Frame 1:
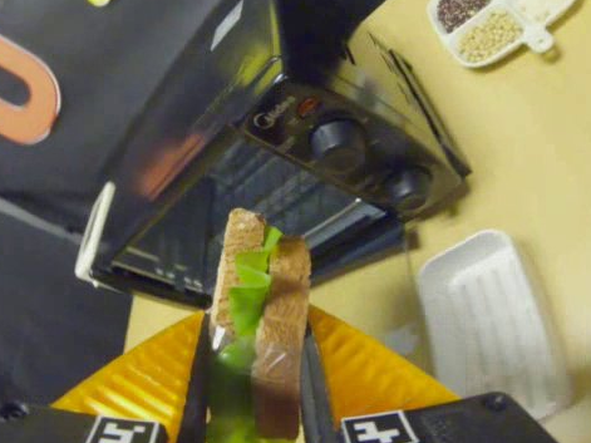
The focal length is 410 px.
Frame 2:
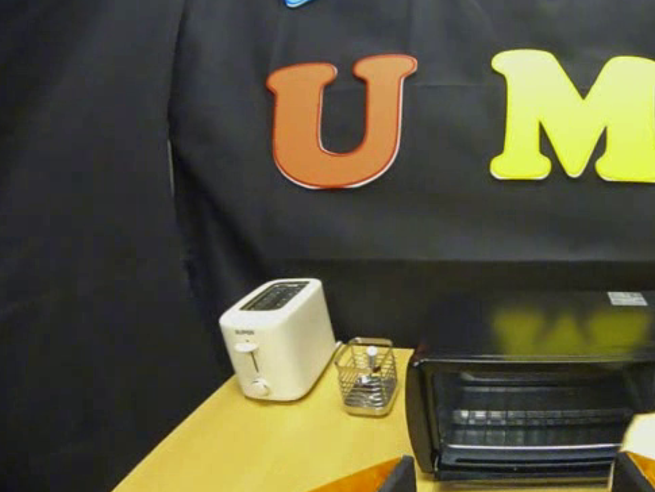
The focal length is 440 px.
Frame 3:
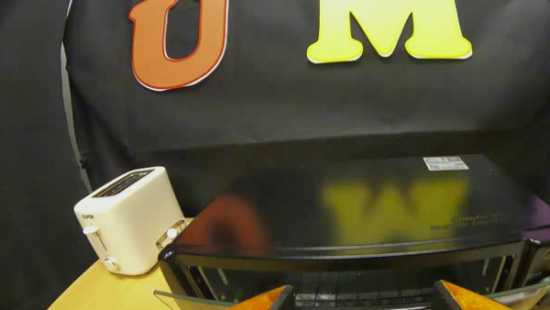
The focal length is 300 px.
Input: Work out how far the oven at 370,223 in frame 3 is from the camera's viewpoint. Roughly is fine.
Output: 19 cm
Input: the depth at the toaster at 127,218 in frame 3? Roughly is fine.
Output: 43 cm
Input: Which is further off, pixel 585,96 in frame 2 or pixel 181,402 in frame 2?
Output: pixel 181,402 in frame 2
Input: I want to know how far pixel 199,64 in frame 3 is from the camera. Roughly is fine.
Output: 58 cm
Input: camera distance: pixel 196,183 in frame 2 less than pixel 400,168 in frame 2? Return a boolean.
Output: false
